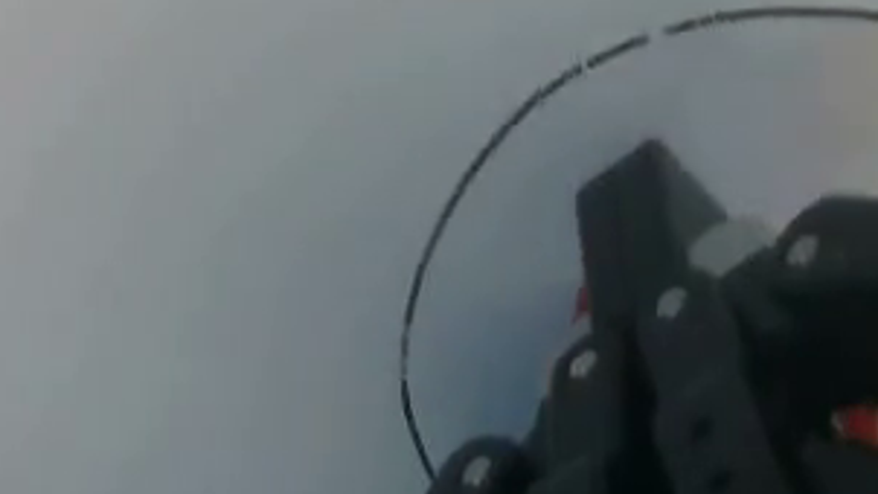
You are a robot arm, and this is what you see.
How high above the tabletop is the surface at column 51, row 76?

about 0.0 centimeters

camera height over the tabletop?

about 24.3 centimeters

